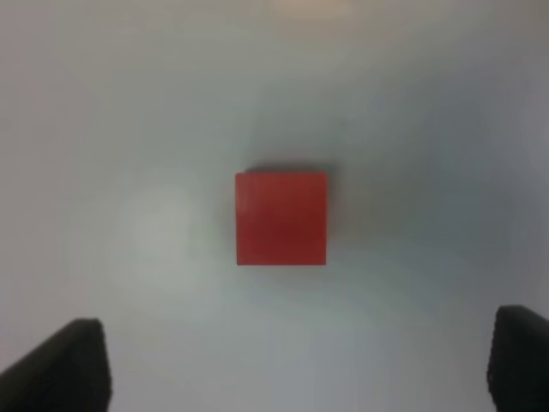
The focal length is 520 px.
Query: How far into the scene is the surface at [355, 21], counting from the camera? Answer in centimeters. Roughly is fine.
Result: 26 cm
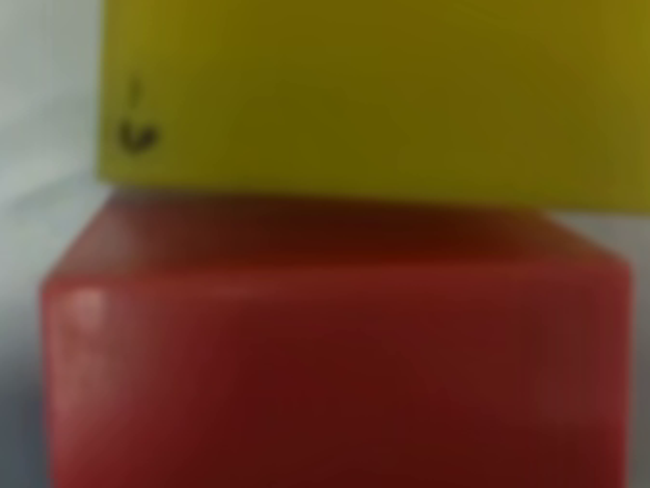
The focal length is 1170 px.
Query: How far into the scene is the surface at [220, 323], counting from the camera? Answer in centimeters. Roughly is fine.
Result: 8 cm
